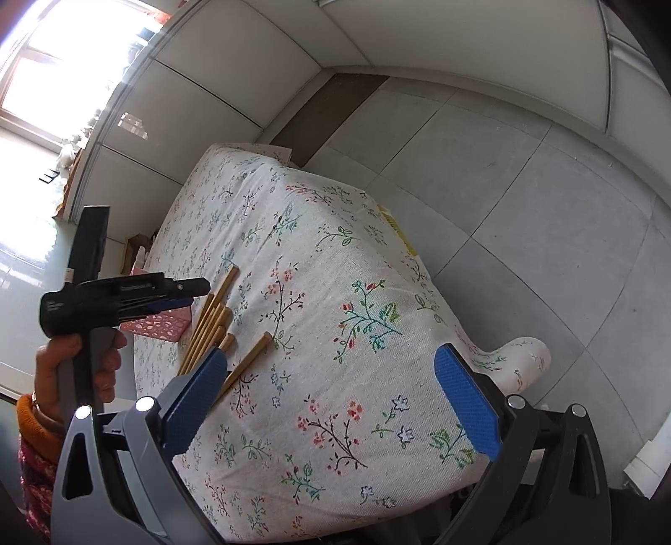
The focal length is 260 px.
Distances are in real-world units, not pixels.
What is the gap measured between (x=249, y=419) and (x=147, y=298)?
134 mm

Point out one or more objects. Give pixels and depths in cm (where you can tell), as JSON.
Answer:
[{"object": "grey tiled floor", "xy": [524, 188], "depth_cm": 37.3}, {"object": "holder", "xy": [159, 325], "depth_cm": 30.7}, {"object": "chopsticks", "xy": [209, 323], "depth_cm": 27.0}, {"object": "cardboard box", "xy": [136, 251]}]

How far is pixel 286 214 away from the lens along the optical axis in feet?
0.78

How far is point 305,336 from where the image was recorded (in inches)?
7.04

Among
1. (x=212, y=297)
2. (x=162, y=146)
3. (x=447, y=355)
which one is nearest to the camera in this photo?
(x=447, y=355)

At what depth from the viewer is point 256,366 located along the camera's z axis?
0.672 feet

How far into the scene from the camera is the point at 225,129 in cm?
90.3

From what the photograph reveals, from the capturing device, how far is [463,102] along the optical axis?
1.640 feet

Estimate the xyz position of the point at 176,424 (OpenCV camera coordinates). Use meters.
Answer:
(-0.052, 0.049, 0.065)

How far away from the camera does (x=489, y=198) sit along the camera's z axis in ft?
1.37

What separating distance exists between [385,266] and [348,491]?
0.496ft

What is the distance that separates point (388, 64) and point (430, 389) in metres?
0.88

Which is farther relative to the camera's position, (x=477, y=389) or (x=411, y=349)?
(x=411, y=349)

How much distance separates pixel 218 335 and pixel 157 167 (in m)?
1.00

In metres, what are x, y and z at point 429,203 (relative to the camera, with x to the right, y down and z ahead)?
(0.208, -0.157, 0.504)

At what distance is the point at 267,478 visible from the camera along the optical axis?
16.0cm

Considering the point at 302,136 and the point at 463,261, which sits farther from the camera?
the point at 302,136

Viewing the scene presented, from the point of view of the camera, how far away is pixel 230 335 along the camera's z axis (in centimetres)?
23.8
